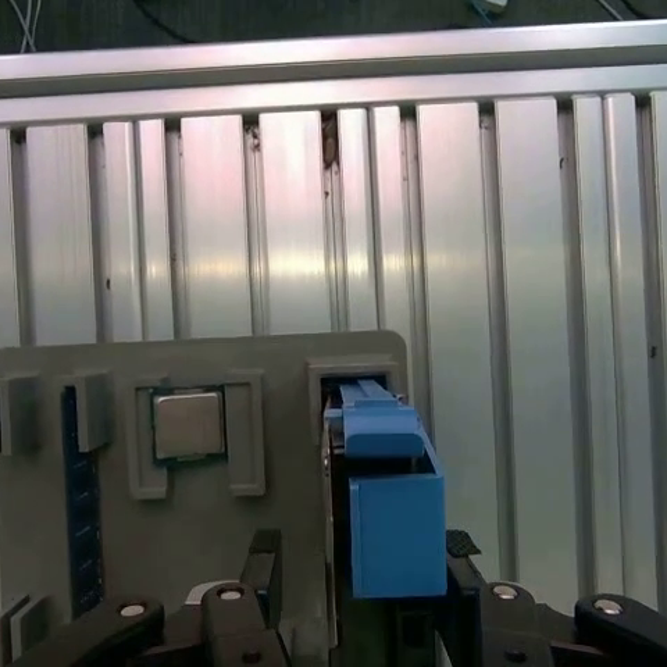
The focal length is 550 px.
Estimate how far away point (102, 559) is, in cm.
27.1
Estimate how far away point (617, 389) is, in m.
0.28
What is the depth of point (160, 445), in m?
0.26
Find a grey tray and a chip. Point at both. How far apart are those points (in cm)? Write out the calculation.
Grey tray: at (49, 557), depth ≈ 27.3 cm
Chip: at (188, 424), depth ≈ 26.2 cm
Gap across the image ≈ 10.0 cm
Depth gap = 27.3 − 26.2 = 1.1 cm
Distance = √(gap across the image² + depth gap²) = √(10.0² + 1.1²) = 10.1 cm
